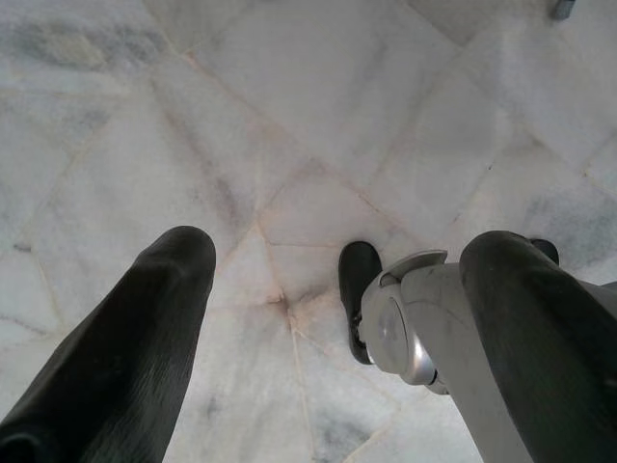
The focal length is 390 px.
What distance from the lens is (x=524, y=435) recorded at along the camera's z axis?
7.6cm

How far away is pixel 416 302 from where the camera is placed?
25.4 centimetres

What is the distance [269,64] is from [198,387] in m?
0.52

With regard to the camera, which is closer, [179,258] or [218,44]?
[179,258]

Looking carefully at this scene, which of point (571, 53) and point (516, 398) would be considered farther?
point (571, 53)

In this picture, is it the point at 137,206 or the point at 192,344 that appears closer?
the point at 192,344

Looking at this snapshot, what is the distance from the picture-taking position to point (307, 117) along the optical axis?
612 millimetres

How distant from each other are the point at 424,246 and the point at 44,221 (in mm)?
608

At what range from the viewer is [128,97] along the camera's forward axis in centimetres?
61.9

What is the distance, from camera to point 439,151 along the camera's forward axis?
0.61 meters

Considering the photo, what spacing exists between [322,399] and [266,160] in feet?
1.26

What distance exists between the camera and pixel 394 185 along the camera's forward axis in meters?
0.61

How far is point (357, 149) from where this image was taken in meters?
0.61

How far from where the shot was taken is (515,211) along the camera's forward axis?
612 millimetres

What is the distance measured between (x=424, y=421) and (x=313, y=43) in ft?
2.01

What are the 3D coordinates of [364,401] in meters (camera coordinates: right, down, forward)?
(0.081, 0.266, 0.609)

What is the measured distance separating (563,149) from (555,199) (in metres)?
0.08

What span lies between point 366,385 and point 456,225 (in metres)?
0.29

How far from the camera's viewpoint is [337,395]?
61.1 centimetres

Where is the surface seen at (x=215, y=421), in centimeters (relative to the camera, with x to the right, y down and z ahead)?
(-15.5, 30.2, 61.9)

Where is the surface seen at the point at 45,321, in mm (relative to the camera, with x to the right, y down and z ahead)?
(-431, 146, 625)
